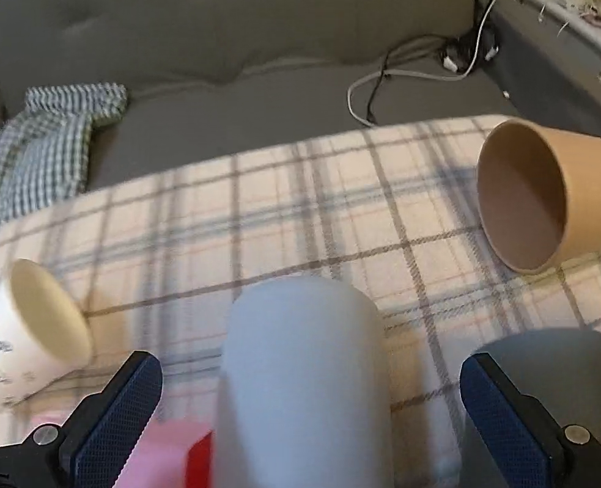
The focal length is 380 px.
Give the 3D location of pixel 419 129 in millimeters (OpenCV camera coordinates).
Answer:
(99, -96, 293)

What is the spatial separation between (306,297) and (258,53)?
737 millimetres

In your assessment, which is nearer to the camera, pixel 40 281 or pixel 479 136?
pixel 40 281

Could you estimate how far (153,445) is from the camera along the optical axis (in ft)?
0.382

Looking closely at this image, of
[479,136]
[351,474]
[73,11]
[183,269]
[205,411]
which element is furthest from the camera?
[73,11]

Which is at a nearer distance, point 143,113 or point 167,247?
point 167,247

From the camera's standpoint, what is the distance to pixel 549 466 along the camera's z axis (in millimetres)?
55

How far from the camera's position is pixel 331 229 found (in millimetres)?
240

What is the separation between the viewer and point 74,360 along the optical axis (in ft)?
0.569

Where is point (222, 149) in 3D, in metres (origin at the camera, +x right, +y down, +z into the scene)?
(-0.132, -0.161, 0.616)

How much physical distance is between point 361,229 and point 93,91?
0.750 m

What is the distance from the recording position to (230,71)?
2.477 feet

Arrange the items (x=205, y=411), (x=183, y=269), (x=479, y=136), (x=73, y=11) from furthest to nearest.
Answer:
(x=73, y=11)
(x=479, y=136)
(x=183, y=269)
(x=205, y=411)

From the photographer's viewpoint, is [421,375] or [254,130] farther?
[254,130]

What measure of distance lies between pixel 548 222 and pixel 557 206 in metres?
0.015

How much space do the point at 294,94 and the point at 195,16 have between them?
0.278 metres

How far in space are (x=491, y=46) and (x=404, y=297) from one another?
2.484 ft

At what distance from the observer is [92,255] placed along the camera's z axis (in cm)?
24.5

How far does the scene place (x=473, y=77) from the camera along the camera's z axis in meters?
0.708

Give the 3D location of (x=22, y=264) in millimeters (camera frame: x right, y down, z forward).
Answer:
(-161, 11, 174)

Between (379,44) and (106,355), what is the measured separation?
2.611 ft

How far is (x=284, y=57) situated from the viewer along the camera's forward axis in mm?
746

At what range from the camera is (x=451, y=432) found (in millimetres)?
159
